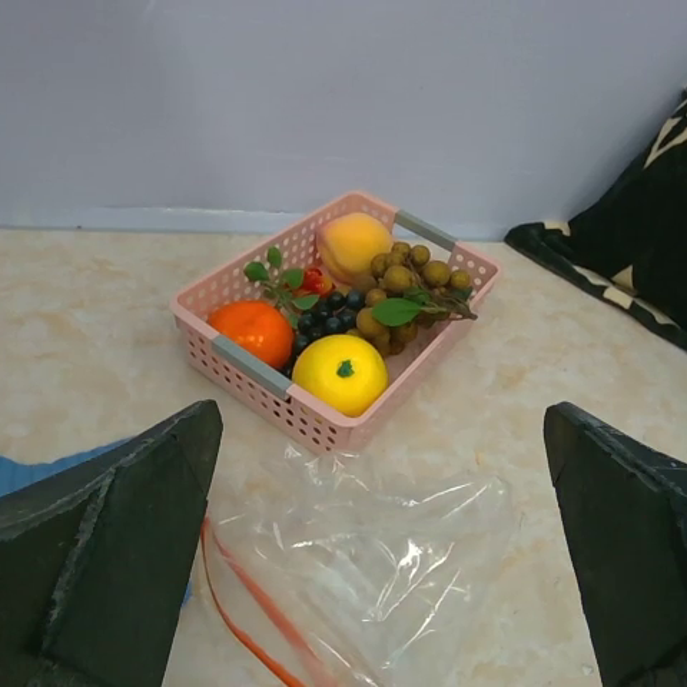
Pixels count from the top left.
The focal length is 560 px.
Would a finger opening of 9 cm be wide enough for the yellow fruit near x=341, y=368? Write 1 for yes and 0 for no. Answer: 1
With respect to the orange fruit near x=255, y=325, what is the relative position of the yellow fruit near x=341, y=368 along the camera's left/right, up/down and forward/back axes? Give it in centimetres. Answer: Right: 8.2 cm; down: 3.6 cm; back: 6.5 cm.
